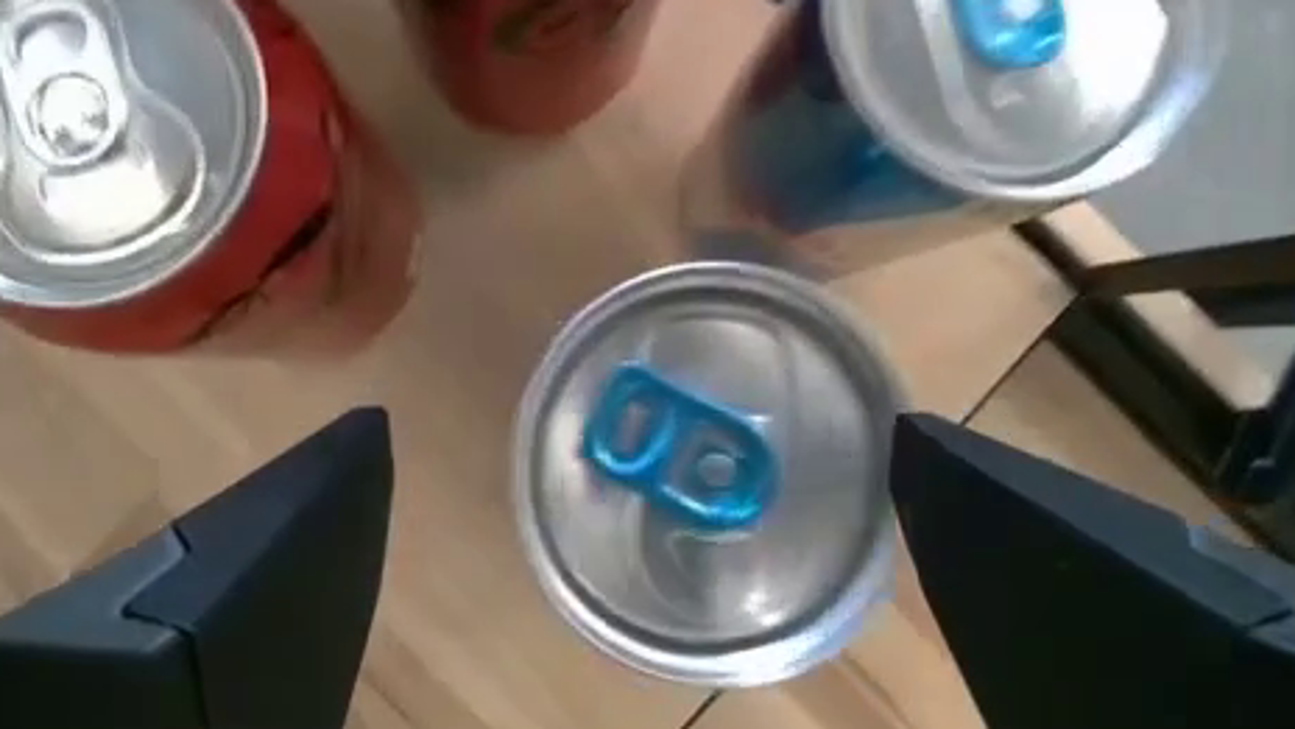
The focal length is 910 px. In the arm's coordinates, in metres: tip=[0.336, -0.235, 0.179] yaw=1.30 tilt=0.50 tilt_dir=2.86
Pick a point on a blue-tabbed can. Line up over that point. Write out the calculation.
Blue-tabbed can: at (707, 467)
Going straight down, the gripper lands at: (658, 446)
Gap right in the image: about 0.007 m
Gap up in the image: about -0.002 m
Image right, in the arm's axes = (cos(yaw), sin(yaw)) = (cos(1.30), sin(1.30)) = (0.267, 0.964)
Image up, in the arm's axes = (-sin(yaw), cos(yaw)) = (-0.964, 0.267)
Move = gap right * image right + gap up * image up = 0.007 * (0.267, 0.964) + (-0.002) * (-0.964, 0.267) = (0.004, 0.006) m
Target = tip + move = (0.336, -0.235) + (0.004, 0.006) = (0.340, -0.229) m
Distance to move = sqrt(0.004^2 + 0.006^2) = 0.007 m
Already lined up (within 0.02 m)? 0.007 < 0.02, so yes
